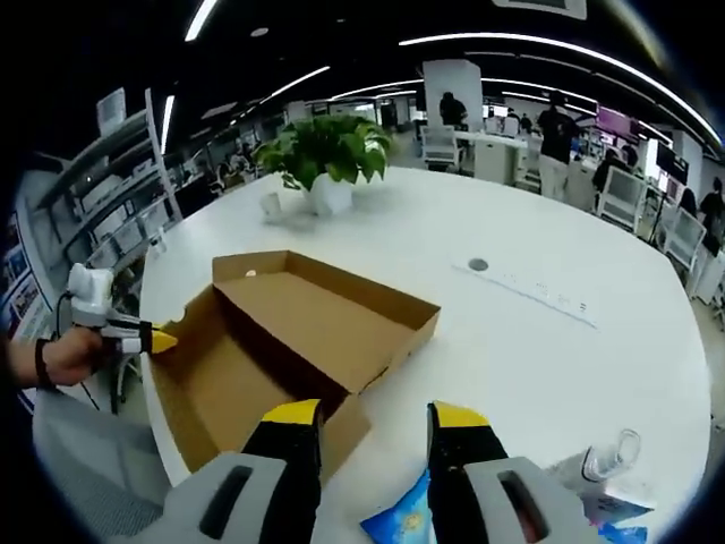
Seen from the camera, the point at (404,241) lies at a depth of 496 millimetres.
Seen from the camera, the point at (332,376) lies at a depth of 185 millimetres.
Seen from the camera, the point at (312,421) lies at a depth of 83 millimetres.
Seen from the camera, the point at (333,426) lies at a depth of 157 millimetres.
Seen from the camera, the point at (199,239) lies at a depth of 735 millimetres.
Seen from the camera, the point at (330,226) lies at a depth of 603 millimetres.
